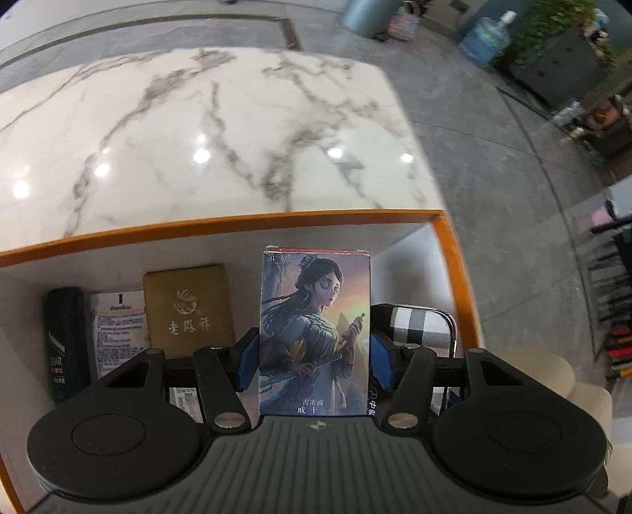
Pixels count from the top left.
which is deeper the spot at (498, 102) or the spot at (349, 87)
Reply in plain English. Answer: In this photo, of the spot at (498, 102) and the spot at (349, 87), the more distant one is the spot at (498, 102).
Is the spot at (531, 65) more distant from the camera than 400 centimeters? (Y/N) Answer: N
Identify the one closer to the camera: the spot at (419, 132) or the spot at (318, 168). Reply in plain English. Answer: Of the spot at (419, 132) and the spot at (318, 168), the one in front from the camera's view is the spot at (318, 168).
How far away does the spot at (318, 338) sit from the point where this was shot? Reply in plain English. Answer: The range from the camera to the spot at (318, 338) is 13.6 centimeters.
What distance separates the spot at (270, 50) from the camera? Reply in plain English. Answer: The spot at (270, 50) has a depth from the camera of 33.3 centimeters.
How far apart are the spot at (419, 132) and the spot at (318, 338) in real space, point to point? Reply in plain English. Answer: The spot at (419, 132) and the spot at (318, 338) are 110.7 centimeters apart.
